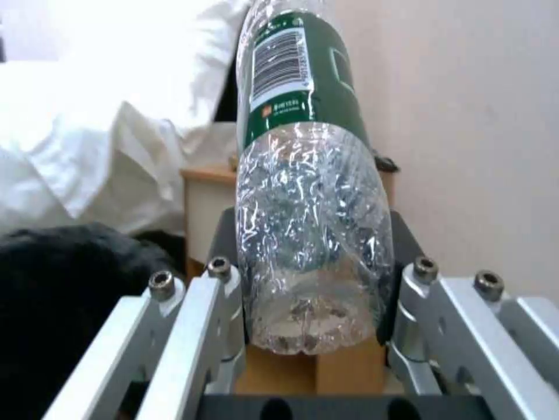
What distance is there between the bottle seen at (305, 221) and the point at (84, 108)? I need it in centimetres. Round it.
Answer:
The estimated distance from the point at (84, 108) to the bottle seen at (305, 221) is 55 cm.
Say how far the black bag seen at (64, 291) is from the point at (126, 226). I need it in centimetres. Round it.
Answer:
The real-world distance between the black bag seen at (64, 291) and the point at (126, 226) is approximately 36 cm.
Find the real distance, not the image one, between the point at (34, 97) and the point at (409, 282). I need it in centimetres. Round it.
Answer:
Between the point at (34, 97) and the point at (409, 282), the distance is 63 cm.
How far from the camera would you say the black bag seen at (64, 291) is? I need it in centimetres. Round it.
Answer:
The camera is separated from the black bag seen at (64, 291) by 26 cm.
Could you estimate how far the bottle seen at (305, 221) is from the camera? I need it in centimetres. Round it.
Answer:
In this image, the depth of the bottle seen at (305, 221) is roughly 9 cm.
